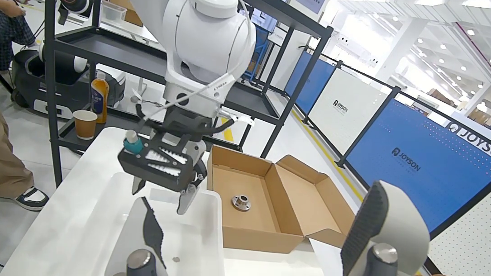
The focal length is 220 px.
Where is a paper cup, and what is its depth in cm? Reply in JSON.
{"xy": [85, 125], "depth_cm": 69.7}
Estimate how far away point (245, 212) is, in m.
0.54
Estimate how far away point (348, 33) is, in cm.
504.4
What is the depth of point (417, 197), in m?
1.96
